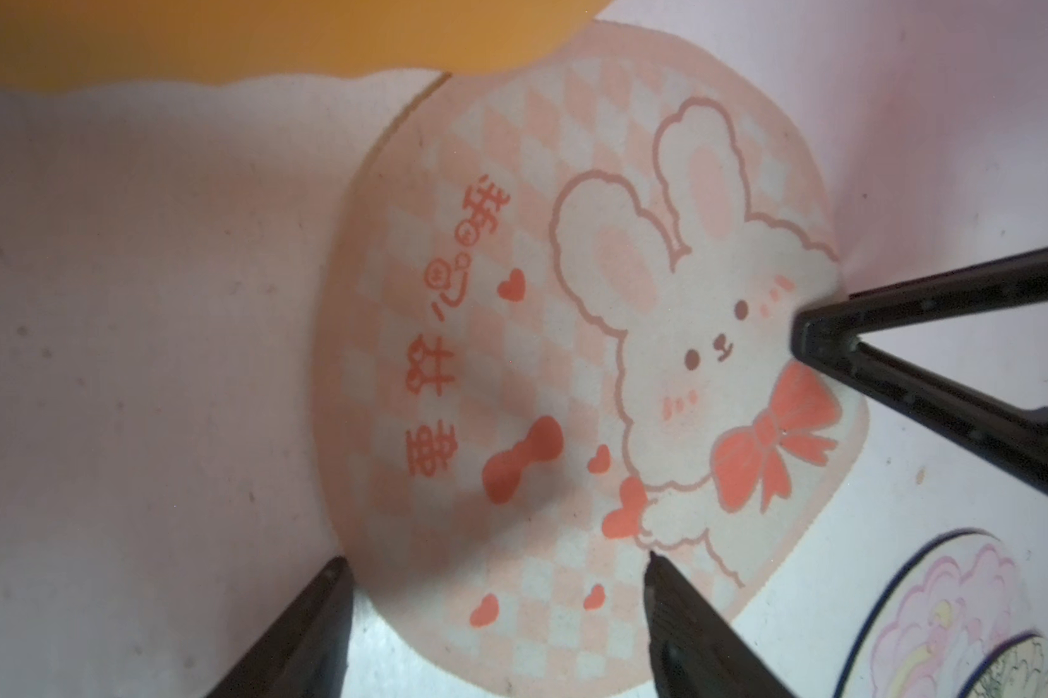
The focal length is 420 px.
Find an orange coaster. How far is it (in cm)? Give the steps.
Position in the image: (569, 409)
Edge pixels: (522, 70), (638, 684)
Size in the image = sqrt((638 - 522)^2 + (684 - 70)^2) = 625 px
Physical size ≈ 16.6 cm
Distance from the camera = focal length * physical size / size in the image = 420 * 16.6 / 625 = 11.2 cm
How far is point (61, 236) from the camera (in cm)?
7.4
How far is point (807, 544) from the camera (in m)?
0.155
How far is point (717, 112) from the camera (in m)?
0.123
